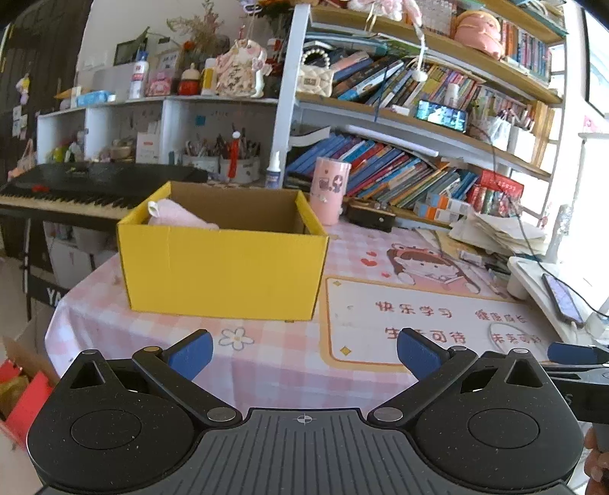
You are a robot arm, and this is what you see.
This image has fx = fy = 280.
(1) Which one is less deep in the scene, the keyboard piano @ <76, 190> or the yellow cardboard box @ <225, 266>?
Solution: yellow cardboard box
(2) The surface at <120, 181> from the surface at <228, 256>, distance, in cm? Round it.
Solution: 64
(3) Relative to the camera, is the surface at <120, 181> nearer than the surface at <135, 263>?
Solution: No.
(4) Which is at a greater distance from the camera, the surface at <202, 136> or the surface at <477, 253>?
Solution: surface at <202, 136>
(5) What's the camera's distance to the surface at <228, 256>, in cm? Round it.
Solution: 30
